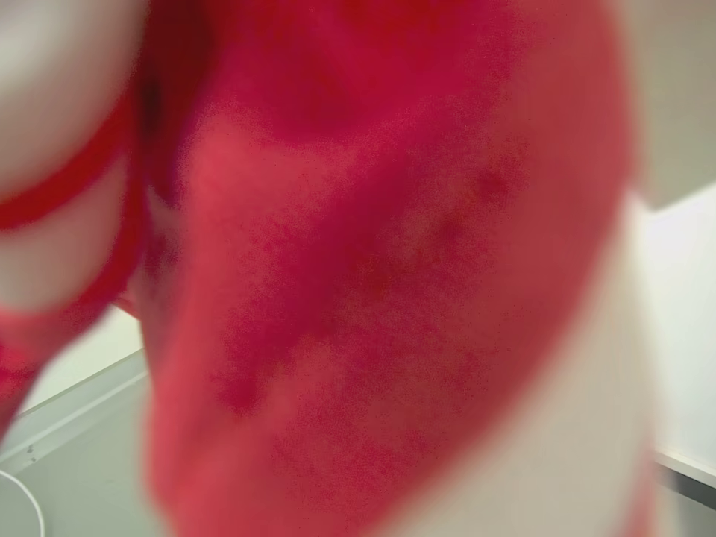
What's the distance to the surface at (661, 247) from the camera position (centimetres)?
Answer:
Around 51.1 centimetres.
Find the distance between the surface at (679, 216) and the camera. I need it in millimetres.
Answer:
It's roughly 488 millimetres from the lens.
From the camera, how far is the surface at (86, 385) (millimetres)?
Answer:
I'd say 614 millimetres.
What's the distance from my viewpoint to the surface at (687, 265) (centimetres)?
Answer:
About 50.0 centimetres.
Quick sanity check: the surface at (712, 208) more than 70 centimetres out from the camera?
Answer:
no
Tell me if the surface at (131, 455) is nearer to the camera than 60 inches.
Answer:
yes
